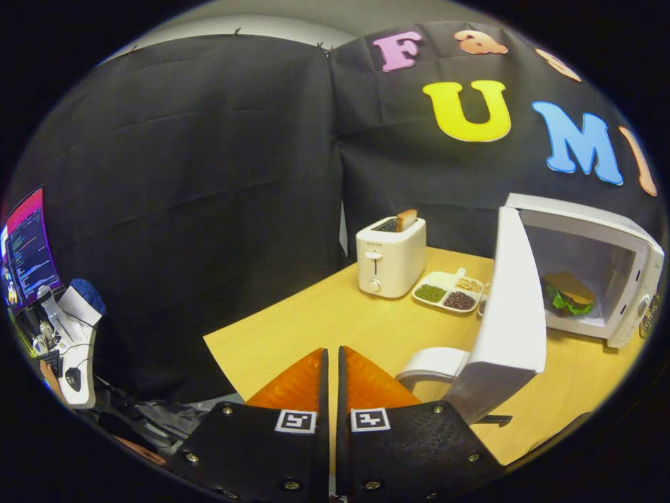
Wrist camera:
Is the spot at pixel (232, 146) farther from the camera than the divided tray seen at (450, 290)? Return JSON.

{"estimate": true}

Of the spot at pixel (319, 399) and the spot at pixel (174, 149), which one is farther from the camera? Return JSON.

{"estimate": "spot at pixel (174, 149)"}

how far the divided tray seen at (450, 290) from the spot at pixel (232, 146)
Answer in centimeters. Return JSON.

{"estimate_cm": 82}

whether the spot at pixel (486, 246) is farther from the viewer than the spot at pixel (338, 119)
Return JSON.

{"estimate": false}

